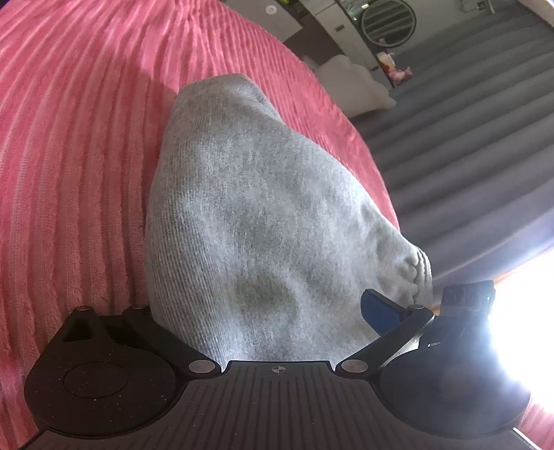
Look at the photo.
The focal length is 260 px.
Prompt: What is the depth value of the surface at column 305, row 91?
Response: Approximately 39.1 centimetres.

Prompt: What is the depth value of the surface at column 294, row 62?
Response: Approximately 40.7 centimetres.

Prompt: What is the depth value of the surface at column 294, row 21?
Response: Approximately 98.6 centimetres.

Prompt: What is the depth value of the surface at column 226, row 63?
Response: Approximately 24.3 centimetres.

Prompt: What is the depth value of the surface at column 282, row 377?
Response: Approximately 5.8 centimetres.

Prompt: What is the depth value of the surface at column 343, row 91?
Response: Approximately 121.3 centimetres.

